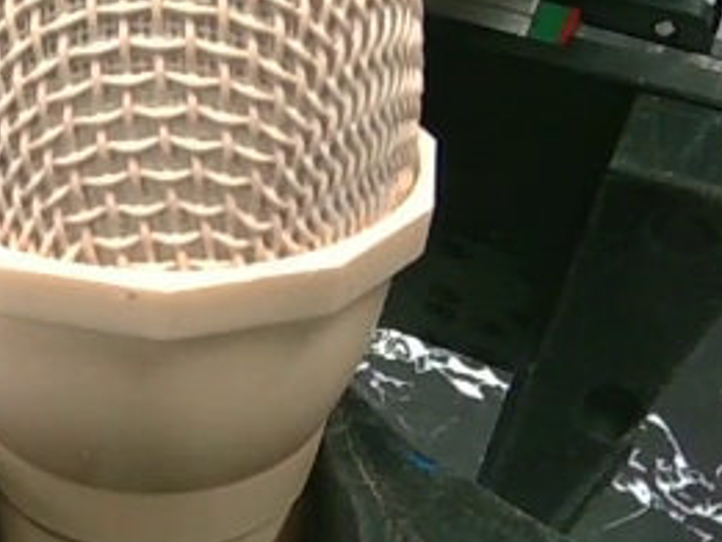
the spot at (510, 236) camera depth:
18.1 cm
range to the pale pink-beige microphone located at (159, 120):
7.6 cm
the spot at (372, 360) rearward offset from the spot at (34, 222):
46.5 cm
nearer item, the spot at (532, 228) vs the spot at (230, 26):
the spot at (230, 26)
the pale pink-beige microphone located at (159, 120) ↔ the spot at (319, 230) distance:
1.6 cm
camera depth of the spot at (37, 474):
9.6 cm
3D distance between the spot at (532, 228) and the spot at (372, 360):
37.2 cm
